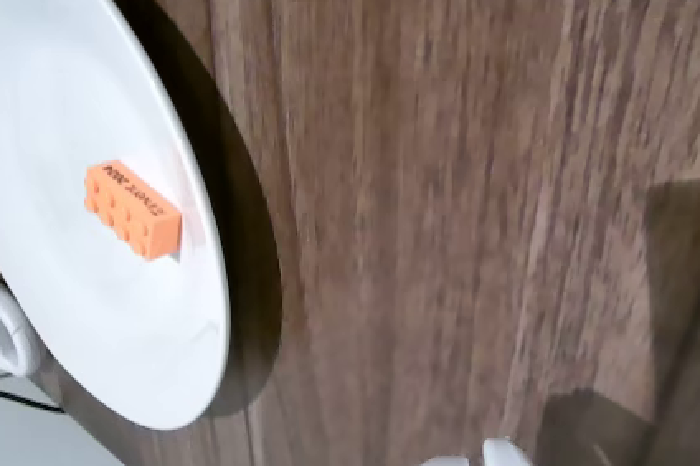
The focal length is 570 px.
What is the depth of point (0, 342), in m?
0.380
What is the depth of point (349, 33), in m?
0.136
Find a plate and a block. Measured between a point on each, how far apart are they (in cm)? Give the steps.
Plate: pixel (25, 32), depth ≈ 21.3 cm
Block: pixel (134, 210), depth ≈ 19.3 cm
Offset in the image plane ≈ 8.4 cm
Depth offset = 21.3 − 19.3 = 2.0 cm
Straight-line distance = √(offset in the image plane² + depth offset²) = √(8.4² + 2.0²) = 8.6 cm
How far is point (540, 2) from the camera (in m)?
0.107
